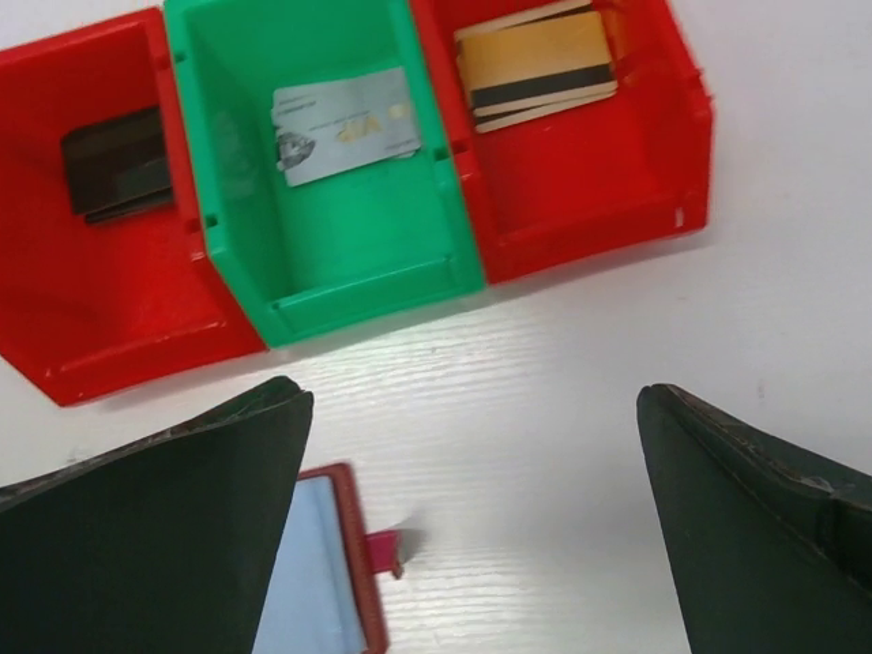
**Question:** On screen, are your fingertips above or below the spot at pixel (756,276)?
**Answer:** below

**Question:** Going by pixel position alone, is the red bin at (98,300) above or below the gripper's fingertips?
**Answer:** above

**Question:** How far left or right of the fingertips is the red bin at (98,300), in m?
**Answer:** left by 0.226

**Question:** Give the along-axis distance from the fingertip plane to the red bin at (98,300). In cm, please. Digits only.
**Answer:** 15.1

